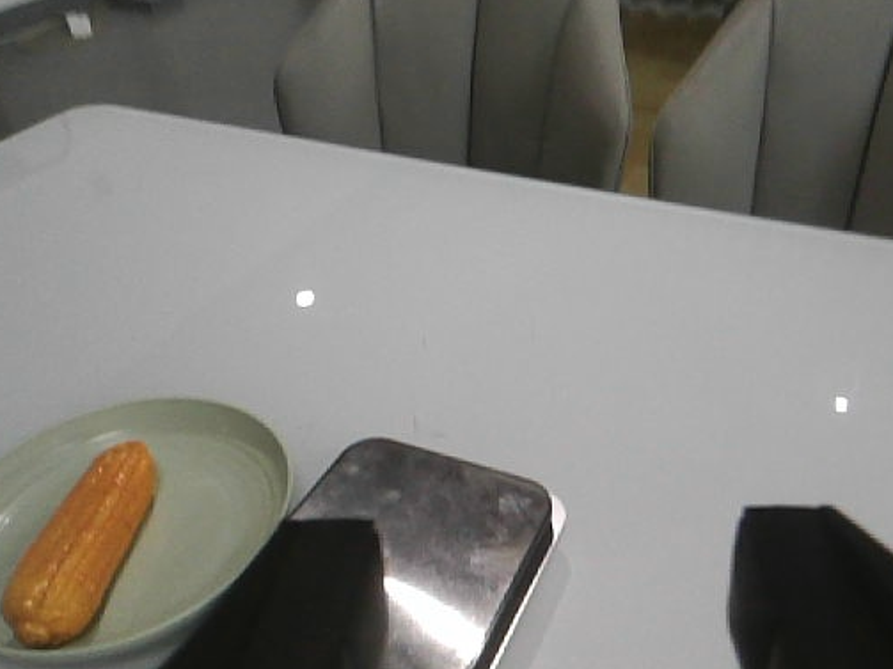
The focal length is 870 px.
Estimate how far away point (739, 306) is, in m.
0.738
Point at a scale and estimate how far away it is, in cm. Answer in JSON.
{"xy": [418, 579], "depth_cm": 45.6}
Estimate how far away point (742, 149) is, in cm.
109.8
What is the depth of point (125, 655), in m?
0.456
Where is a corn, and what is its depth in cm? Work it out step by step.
Position in the image: (80, 543)
Edges: (23, 645), (146, 448)
Apparent size = √((146 − 23)² + (645 − 448)²) = 232 px
Real size ≈ 12.6 cm
Depth = focal length × real size / apparent size = 870 × 12.6 / 232 = 47.2 cm
